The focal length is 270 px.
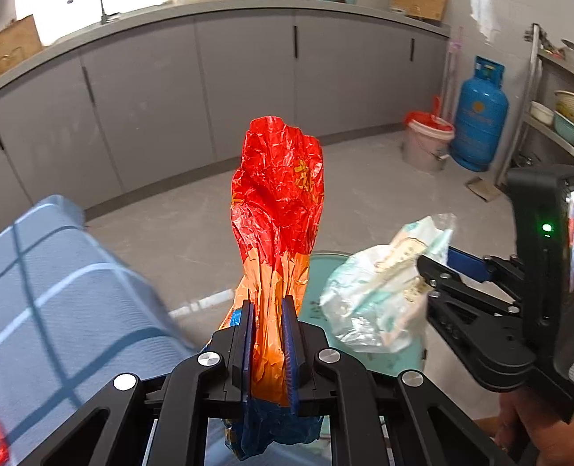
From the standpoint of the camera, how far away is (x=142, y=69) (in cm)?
75.5

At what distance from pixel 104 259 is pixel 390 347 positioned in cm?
28.5

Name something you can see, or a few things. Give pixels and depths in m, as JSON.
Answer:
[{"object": "blue checked tablecloth", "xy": [46, 284], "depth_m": 0.198}, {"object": "wrapper", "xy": [374, 293], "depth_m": 0.195}]

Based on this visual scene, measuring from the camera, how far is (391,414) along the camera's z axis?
62mm

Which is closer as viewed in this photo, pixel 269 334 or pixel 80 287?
pixel 269 334

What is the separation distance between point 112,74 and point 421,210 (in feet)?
4.355

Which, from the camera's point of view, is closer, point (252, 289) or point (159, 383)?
point (159, 383)

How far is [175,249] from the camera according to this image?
91.5 centimetres

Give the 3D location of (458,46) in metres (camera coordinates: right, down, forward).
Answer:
(1.092, -1.146, 1.144)

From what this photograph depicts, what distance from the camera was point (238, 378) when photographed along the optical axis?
6.9 cm

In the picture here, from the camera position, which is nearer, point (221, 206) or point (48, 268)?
point (48, 268)

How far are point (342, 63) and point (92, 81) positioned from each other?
1.095 meters

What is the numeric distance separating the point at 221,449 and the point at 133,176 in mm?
1136

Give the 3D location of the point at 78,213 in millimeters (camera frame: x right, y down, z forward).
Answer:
(-385, -39, 399)

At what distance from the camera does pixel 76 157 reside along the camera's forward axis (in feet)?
2.654

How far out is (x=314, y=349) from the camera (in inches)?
3.26

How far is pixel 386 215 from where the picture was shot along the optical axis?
3.428ft

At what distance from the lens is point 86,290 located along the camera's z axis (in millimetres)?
200
